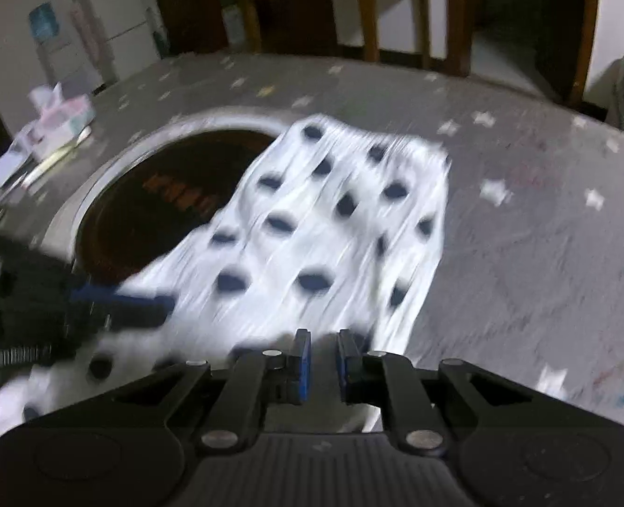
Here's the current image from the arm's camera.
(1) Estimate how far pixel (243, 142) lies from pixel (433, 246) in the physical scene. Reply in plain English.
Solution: ~23.3 centimeters
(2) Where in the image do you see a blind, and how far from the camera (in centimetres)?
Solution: I can't answer that: there isn't a blind in the photo.
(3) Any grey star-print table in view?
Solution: yes
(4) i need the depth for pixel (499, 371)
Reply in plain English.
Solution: 15.7 centimeters.
